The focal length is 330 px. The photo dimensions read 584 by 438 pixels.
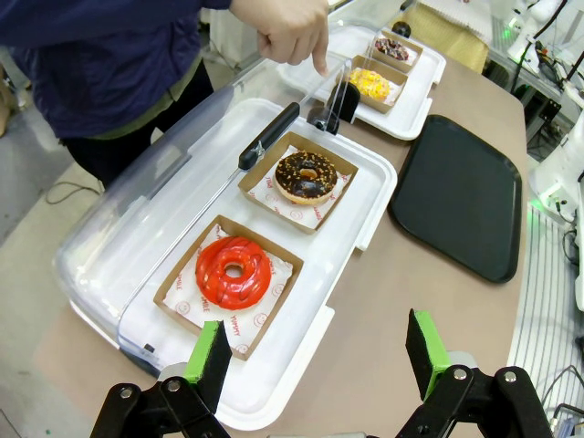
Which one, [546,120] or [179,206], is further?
[546,120]

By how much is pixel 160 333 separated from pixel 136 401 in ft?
1.01

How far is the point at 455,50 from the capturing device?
1.33m

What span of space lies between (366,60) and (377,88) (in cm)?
11.8

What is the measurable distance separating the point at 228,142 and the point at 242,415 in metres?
0.41

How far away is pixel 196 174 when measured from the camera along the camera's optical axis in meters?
0.49

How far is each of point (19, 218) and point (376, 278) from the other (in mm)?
1868

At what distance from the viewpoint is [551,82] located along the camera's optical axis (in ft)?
4.76

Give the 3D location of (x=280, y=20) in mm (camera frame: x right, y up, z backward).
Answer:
(-11, 201, -285)

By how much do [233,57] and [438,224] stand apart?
7.079ft

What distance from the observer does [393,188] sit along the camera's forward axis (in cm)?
51.0

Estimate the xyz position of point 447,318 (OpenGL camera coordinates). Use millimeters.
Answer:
(227, -137, -433)

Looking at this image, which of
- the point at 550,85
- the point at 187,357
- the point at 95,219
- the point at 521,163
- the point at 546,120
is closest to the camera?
the point at 95,219

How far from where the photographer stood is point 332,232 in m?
0.47

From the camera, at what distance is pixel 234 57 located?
2163 millimetres

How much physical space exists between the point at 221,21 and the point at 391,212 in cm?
211.5

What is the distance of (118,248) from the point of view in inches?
16.07

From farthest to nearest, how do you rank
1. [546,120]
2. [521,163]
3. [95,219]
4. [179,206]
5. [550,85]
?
[546,120] → [550,85] → [521,163] → [179,206] → [95,219]

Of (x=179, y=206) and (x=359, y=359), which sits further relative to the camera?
(x=179, y=206)

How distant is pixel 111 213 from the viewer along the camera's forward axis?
33.1 cm

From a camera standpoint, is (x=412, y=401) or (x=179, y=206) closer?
(x=412, y=401)

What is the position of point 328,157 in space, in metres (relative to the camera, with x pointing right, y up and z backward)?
(0.059, 0.107, -0.521)

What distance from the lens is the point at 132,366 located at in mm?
343
